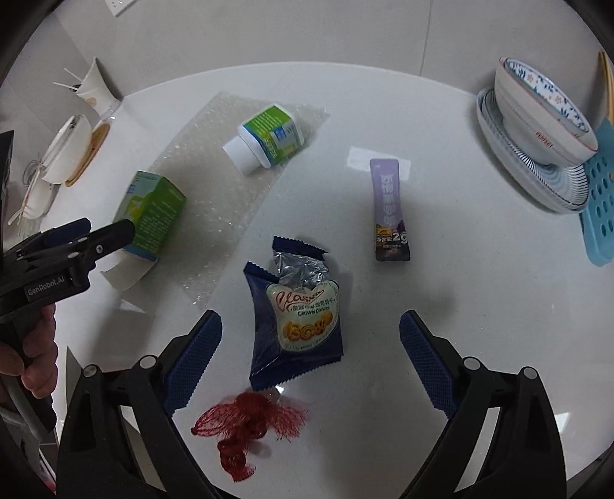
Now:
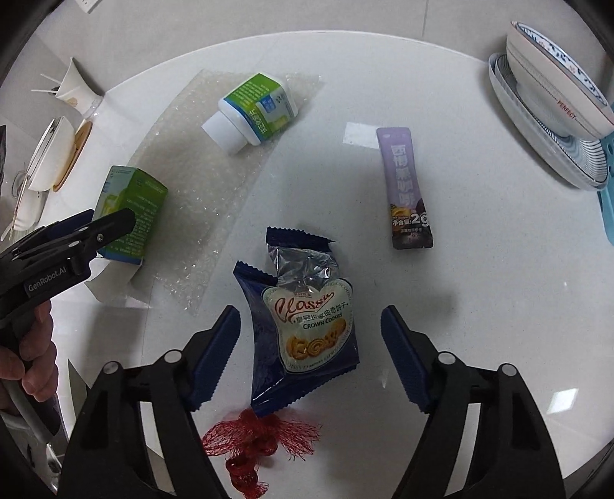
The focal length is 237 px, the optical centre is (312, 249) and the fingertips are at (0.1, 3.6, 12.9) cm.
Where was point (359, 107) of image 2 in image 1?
[359, 138]
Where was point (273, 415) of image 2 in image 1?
[266, 397]
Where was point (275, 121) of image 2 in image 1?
[285, 149]
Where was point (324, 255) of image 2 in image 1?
[318, 262]
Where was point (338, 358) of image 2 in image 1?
[325, 346]
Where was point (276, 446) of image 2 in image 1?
[266, 428]
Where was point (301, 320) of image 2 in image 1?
[296, 308]
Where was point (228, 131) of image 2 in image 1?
[244, 153]
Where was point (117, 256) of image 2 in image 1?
[136, 251]
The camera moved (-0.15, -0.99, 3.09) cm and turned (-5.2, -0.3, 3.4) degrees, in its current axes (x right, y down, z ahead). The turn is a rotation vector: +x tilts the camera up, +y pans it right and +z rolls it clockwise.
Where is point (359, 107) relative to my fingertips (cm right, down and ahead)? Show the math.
In image 1: (359, 138)
Lens distortion: too large to triangulate
Depth ≈ 17.6 cm
Right of the camera ≈ 4.1 cm
Down from the camera ≈ -12.3 cm
Offset = (right, down, depth) - fingertips = (4.1, -12.3, 17.6) - (0.1, 3.6, 12.9) = (4.0, -15.9, 4.7) cm
Between the fingers? no
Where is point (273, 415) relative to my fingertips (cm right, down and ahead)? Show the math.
In image 1: (266, 397)
Lens distortion: too large to triangulate
Depth ≈ 12.2 cm
Right of the camera ≈ -2.5 cm
Down from the camera ≈ 10.5 cm
Offset = (right, down, depth) - fingertips = (-2.5, 10.5, 12.2) - (0.1, 3.6, 12.9) = (-2.6, 6.9, -0.7) cm
Between the fingers? no
